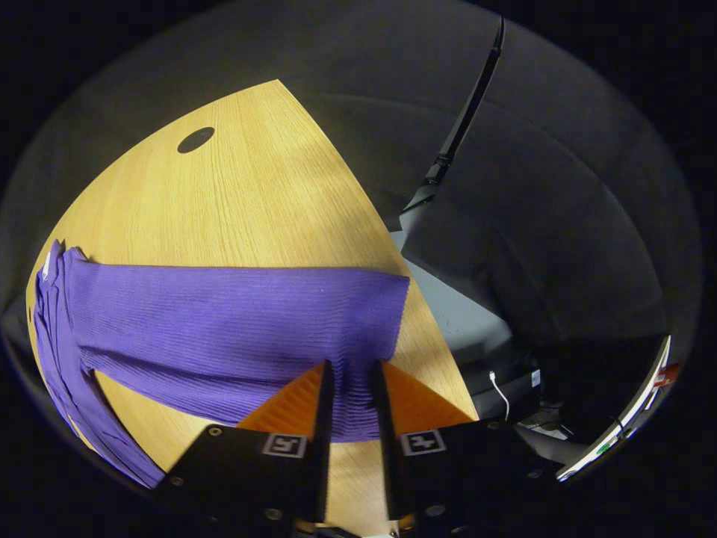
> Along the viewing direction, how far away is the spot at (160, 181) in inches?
7.2
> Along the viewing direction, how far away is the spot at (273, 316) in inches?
5.6
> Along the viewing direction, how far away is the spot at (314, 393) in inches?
3.9
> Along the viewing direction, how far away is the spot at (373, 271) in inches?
5.9
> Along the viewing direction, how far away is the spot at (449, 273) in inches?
36.2
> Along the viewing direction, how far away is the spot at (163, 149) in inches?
8.0
